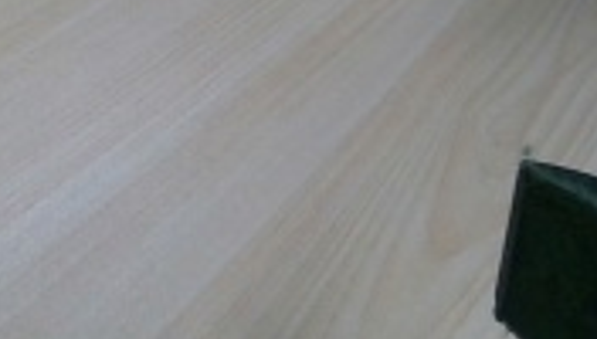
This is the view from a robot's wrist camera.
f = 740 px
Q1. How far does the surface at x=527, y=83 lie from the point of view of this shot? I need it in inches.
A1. 10.0 inches

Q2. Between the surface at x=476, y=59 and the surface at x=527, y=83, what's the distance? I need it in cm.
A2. 1.8 centimeters

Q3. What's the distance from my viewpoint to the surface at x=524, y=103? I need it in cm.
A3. 24.6 centimeters

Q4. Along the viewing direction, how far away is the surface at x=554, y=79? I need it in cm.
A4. 26.0 centimeters

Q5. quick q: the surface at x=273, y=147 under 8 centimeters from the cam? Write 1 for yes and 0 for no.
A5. 0

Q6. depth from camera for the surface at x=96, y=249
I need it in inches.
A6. 6.3 inches

